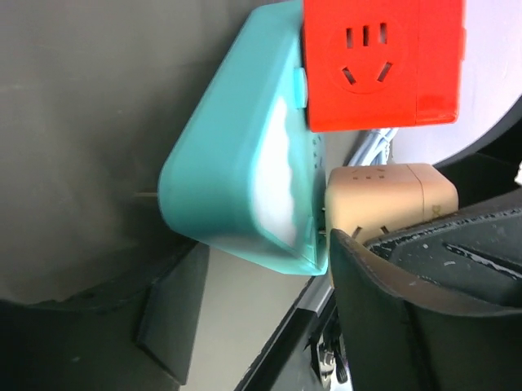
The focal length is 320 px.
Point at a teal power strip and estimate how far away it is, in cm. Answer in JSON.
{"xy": [241, 185], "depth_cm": 9.1}
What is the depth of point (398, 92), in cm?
12.6
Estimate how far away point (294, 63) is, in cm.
12.4
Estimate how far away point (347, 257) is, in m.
0.109
